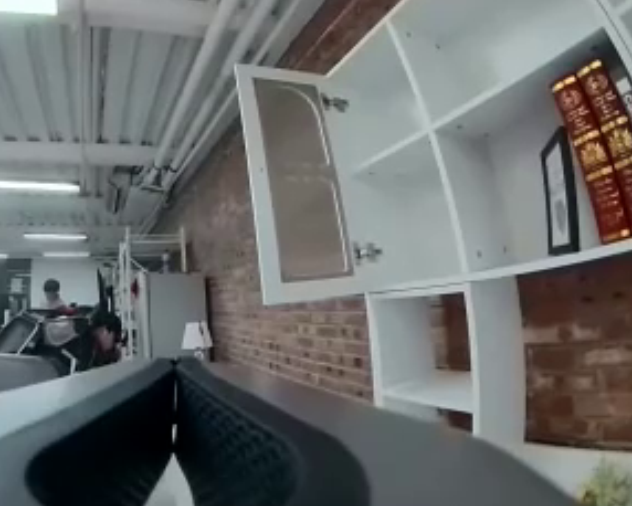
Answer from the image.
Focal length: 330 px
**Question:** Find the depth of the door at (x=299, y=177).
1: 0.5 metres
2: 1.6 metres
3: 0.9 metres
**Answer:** 3: 0.9 metres

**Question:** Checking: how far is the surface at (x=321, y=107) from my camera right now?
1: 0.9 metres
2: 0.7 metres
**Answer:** 1: 0.9 metres

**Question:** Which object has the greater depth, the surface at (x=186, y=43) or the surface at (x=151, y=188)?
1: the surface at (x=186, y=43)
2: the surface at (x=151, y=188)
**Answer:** 2: the surface at (x=151, y=188)

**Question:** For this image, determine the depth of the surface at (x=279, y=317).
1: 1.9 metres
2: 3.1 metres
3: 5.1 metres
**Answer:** 1: 1.9 metres

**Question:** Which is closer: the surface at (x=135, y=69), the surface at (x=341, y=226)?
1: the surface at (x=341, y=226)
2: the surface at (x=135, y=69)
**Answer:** 1: the surface at (x=341, y=226)

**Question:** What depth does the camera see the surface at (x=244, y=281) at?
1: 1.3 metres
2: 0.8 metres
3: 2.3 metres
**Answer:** 3: 2.3 metres

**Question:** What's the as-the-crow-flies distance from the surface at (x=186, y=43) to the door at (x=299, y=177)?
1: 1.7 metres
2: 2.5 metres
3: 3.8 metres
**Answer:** 1: 1.7 metres

